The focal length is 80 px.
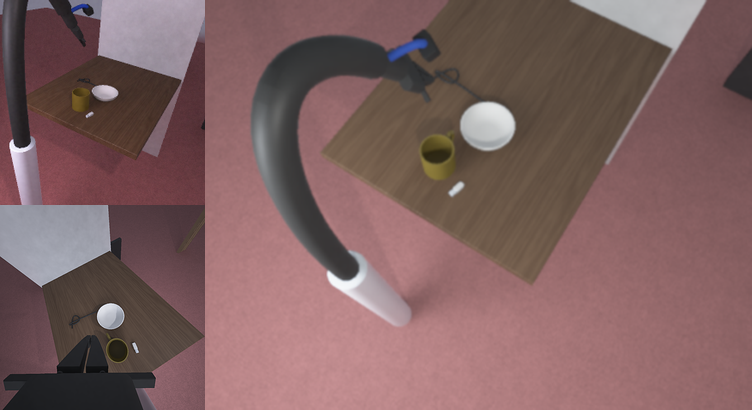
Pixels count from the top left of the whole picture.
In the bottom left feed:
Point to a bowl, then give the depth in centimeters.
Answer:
(110, 316), 44.1 centimeters

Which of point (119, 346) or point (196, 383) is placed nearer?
point (119, 346)

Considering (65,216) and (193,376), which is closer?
(65,216)

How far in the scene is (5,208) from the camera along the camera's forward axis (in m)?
0.328

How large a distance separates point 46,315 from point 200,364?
211.0 centimetres

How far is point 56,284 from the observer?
61.8 cm

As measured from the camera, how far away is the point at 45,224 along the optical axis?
410 mm

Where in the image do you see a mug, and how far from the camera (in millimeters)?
[116,350], 370 millimeters

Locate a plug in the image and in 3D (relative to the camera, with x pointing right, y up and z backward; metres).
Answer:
(135, 347), at (0.144, -0.177, -0.356)

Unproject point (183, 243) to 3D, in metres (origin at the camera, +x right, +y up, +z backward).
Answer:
(1.367, 1.078, -1.355)

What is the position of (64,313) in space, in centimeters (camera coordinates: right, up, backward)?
(-23.8, -3.8, -50.2)

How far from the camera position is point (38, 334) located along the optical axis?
1280mm

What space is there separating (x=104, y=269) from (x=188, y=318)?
1.234 meters

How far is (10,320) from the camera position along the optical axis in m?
1.486

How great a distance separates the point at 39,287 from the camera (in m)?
1.726

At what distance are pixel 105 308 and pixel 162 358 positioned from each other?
12.95 inches

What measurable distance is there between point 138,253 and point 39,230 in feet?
5.881

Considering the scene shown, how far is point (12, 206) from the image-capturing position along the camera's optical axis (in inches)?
13.05

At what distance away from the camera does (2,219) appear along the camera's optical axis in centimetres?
34.5
